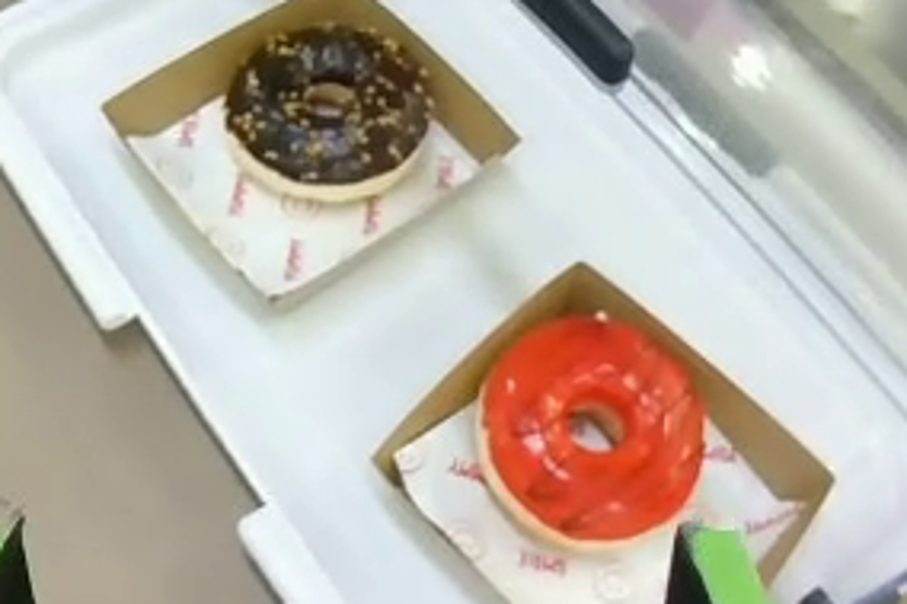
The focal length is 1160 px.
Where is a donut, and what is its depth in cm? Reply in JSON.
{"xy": [586, 496], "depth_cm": 41.9}
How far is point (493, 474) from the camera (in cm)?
43.7
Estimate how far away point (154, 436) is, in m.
0.467
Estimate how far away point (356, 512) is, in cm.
44.5
